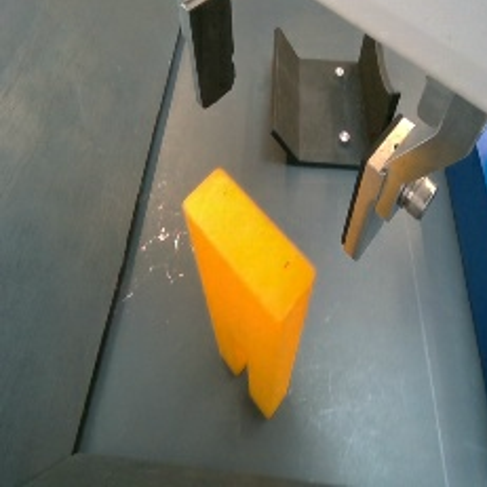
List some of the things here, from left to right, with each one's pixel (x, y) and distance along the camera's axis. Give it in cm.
- orange plastic block: [258, 285]; 11.4 cm
- black metal bracket: [325, 112]; 35.1 cm

